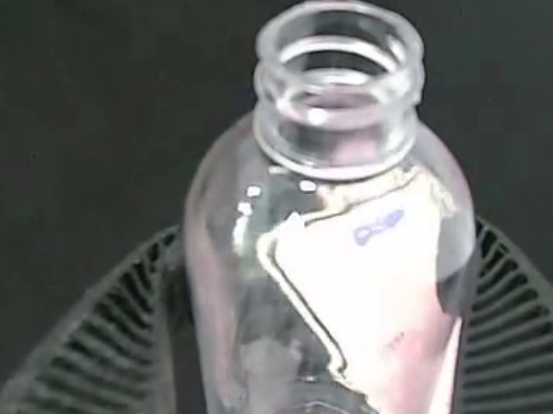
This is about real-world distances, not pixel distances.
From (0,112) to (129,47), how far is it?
51 mm

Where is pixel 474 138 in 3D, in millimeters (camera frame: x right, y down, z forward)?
(85, -29, 296)

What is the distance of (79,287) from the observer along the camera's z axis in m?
0.25

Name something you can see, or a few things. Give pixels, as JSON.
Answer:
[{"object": "gripped bottle", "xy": [330, 284]}]

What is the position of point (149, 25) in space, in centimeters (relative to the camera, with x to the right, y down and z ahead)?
(-4.8, -7.0, 26.9)

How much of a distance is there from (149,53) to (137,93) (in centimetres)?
1.7

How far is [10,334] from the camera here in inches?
9.60

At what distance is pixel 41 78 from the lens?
0.843 feet

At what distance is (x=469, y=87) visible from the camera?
0.983ft

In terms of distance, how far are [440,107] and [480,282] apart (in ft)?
0.63

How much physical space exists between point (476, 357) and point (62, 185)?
0.611 feet

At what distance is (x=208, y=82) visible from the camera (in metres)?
0.27

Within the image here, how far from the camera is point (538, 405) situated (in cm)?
9.0

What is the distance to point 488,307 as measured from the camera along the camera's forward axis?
0.360 feet

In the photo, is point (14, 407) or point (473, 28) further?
point (473, 28)

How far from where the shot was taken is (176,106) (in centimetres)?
26.7

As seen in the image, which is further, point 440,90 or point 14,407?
point 440,90

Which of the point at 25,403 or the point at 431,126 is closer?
the point at 25,403
